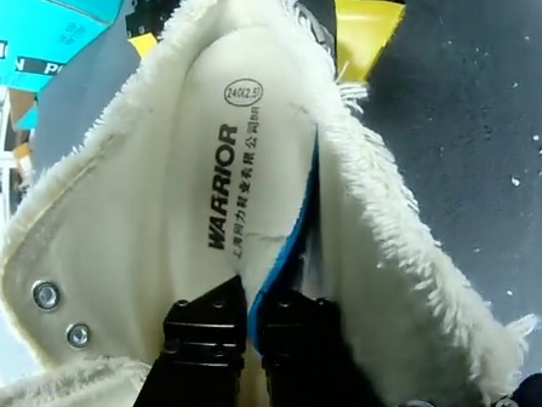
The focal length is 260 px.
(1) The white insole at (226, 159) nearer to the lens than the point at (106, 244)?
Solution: no
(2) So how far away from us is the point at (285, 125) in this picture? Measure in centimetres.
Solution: 9.2 cm
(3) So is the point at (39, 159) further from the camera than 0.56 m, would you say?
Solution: no
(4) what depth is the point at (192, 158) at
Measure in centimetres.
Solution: 10.0 cm
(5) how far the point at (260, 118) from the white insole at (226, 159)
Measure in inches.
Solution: 0.8 in
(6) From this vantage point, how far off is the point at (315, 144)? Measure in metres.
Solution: 0.088 m
